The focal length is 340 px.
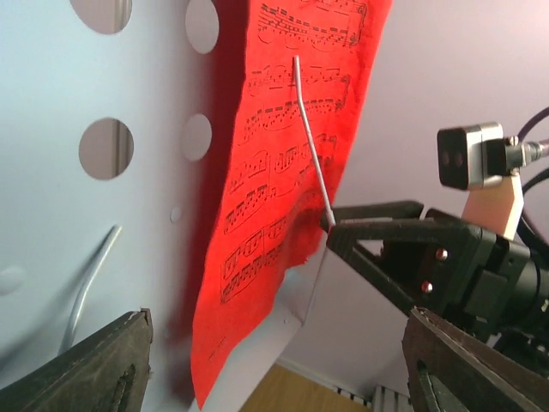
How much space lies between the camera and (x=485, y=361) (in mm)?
62

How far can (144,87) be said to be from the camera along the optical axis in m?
0.113

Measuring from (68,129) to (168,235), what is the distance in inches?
2.48

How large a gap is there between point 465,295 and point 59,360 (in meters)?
0.192

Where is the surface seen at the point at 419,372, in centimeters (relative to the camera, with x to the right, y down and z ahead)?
(3.8, 4.2, 8.5)

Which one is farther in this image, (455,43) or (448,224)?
(455,43)

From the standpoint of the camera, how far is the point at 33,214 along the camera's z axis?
9.2cm

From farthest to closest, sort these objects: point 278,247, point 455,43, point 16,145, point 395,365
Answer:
point 395,365, point 455,43, point 278,247, point 16,145

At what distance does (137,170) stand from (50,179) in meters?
0.031

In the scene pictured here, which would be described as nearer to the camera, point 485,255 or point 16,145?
point 16,145

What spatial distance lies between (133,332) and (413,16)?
586mm

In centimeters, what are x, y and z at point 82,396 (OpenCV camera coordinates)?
(-3.7, 3.6, 6.4)

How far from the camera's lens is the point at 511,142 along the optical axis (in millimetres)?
195

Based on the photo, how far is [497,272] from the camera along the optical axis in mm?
178

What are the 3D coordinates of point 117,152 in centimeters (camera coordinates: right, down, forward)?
(-5.2, -1.9, 11.1)

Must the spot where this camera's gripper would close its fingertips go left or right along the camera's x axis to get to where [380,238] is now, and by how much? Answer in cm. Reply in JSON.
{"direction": "right", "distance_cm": 6.2}

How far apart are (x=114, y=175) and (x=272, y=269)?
14.3 cm

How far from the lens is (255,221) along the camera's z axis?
0.191 meters

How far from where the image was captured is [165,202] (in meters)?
0.138

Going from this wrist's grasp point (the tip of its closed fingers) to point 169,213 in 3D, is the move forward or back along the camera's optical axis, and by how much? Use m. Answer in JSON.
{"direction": "forward", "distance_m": 0.047}

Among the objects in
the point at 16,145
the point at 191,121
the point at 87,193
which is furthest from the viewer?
the point at 191,121

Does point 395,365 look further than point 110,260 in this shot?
Yes

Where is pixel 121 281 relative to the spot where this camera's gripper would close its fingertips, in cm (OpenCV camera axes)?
(-5.9, -0.7, 3.3)

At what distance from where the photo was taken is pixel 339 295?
70.2 centimetres

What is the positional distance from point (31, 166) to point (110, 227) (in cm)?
3.4

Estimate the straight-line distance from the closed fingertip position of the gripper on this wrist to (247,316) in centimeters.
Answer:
12.7

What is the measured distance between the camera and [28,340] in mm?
101
